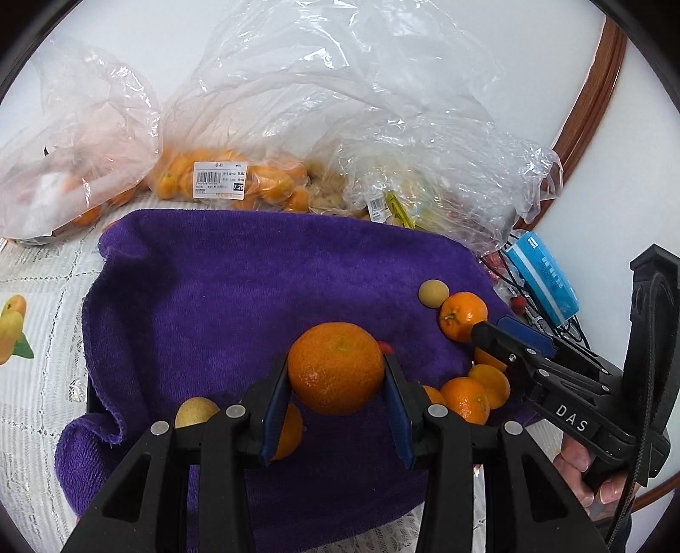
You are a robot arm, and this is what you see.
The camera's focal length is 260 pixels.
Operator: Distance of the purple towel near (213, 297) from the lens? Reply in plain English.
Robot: The camera is 16.2 centimetres from the purple towel near (213, 297).
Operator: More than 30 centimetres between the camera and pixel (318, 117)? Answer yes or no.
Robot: No
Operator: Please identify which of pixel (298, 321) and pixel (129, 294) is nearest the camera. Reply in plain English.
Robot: I'd say pixel (129, 294).
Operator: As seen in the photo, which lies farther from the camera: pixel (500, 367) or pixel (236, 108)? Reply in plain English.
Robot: The more distant is pixel (500, 367).
